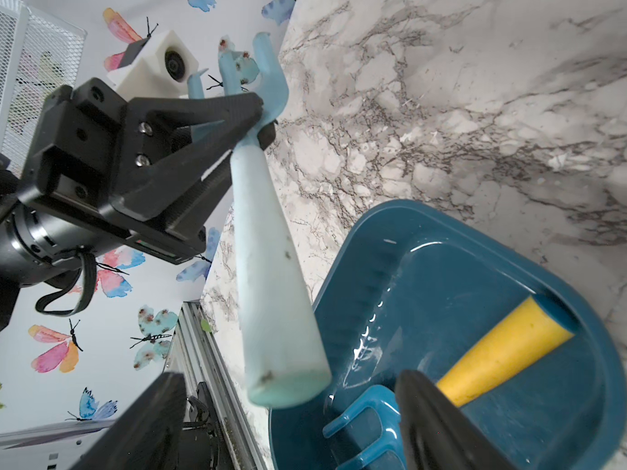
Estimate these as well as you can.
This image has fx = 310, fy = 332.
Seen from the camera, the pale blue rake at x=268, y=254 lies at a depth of 102 mm.
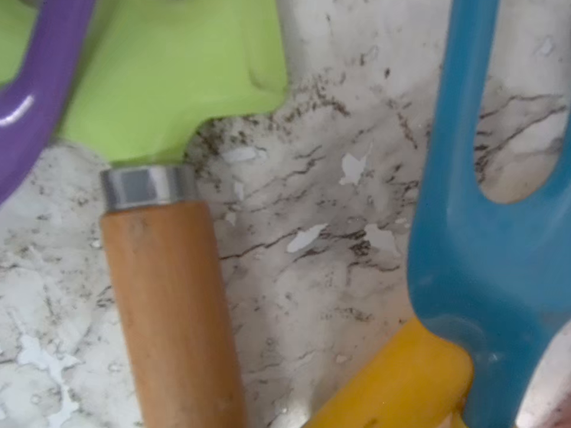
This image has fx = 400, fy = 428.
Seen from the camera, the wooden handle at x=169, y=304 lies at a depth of 98 mm.
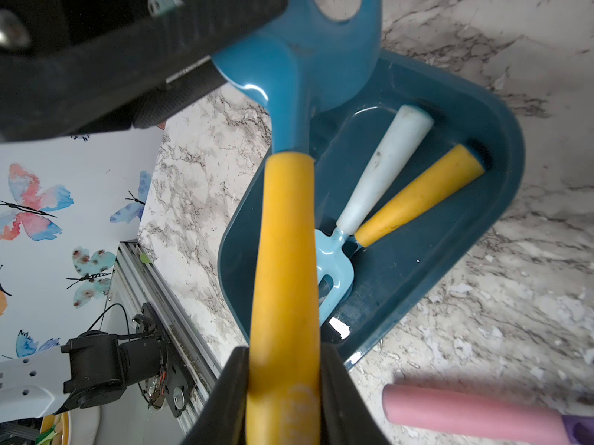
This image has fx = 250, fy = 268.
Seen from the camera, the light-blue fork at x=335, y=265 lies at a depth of 234 mm.
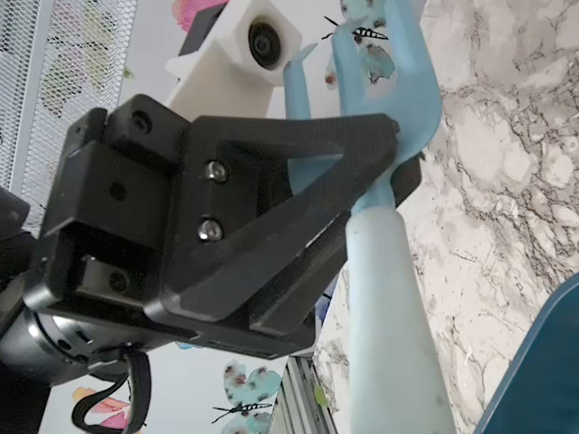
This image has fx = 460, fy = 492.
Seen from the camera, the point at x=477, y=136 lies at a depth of 375 mm.
